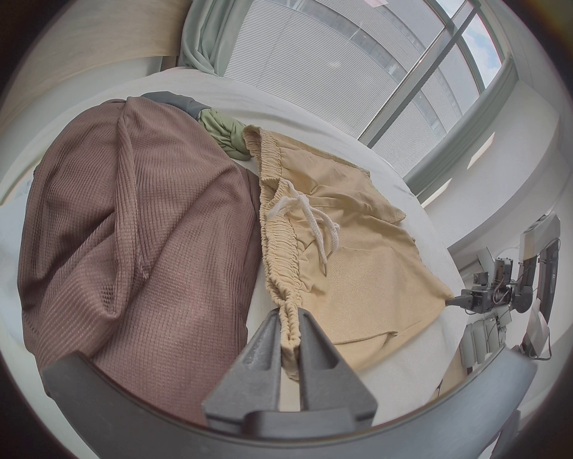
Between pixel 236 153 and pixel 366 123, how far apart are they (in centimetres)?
149.2

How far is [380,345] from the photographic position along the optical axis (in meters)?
0.144

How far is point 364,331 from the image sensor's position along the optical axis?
14.7 centimetres

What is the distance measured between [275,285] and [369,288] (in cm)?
15.9

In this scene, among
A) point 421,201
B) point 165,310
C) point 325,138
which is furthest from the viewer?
point 421,201

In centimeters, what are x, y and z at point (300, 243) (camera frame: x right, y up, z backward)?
(1.2, -1.3, -13.7)

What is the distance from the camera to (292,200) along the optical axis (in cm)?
14.8

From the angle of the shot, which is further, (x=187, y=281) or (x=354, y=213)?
(x=354, y=213)

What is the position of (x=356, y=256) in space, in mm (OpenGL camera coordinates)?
(101, -39, -208)

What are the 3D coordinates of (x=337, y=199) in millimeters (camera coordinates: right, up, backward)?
(76, 45, -223)

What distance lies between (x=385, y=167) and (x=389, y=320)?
1128mm

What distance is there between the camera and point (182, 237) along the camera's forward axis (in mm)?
112

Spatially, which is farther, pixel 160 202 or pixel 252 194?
pixel 252 194

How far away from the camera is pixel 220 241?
13.4 cm

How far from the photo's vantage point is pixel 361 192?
0.902 feet

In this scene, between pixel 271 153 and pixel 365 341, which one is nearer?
pixel 365 341

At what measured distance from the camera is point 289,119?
0.494 m

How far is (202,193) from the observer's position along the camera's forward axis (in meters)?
0.133

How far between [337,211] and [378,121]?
4.806ft

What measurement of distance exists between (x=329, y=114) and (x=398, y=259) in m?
1.308

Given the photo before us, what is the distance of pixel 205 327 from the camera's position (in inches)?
3.53

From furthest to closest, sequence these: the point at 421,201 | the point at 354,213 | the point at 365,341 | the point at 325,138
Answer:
the point at 421,201 → the point at 325,138 → the point at 354,213 → the point at 365,341
